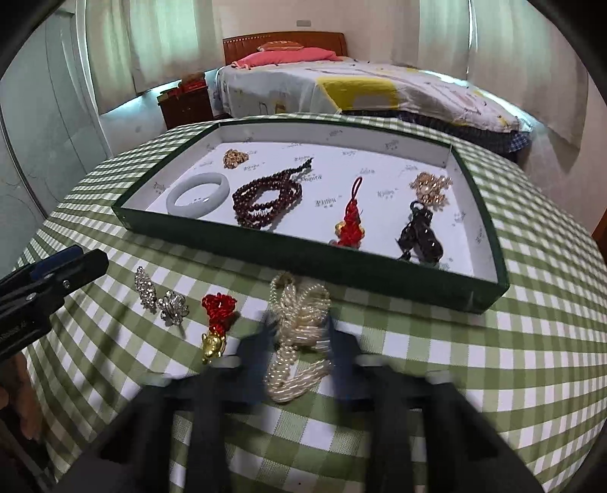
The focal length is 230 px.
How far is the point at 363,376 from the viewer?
0.072 meters

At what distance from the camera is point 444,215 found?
0.585 ft

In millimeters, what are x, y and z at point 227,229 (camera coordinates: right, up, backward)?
(-42, 19, -135)

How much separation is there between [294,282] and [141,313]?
114mm

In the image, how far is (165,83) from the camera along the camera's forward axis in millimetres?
1462

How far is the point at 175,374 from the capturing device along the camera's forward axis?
111mm

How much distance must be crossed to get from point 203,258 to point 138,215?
0.076 m

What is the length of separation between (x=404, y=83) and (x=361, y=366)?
0.690 metres

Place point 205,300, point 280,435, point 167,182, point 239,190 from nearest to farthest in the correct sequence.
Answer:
point 280,435 → point 205,300 → point 239,190 → point 167,182

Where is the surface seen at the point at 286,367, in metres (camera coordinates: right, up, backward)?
(-0.005, -0.056, -0.112)

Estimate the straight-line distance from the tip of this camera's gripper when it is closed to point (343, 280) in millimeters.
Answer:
38

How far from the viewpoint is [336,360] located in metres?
0.082

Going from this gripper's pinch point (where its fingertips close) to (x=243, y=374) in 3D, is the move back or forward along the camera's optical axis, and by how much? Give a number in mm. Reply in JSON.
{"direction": "back", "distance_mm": 55}

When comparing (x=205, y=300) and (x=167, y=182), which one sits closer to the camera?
(x=205, y=300)

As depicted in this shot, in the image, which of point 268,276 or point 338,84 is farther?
point 338,84

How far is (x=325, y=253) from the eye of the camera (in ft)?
0.402

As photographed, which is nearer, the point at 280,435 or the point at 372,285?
the point at 280,435

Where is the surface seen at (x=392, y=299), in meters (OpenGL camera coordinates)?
(0.060, -0.024, -0.135)

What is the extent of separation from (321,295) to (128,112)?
8.735ft

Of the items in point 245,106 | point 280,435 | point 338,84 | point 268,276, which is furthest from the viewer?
point 245,106

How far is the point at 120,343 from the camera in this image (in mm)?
123

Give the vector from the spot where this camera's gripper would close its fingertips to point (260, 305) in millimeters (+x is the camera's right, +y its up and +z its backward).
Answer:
(-23, 9, -10)

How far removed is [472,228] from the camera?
15.1 centimetres

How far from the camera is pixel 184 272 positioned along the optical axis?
0.160 metres

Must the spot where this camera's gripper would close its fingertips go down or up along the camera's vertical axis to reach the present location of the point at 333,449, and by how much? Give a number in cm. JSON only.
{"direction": "down", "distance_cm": 5.5}

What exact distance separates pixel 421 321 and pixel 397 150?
0.711ft

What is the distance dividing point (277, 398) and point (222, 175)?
21.3 centimetres
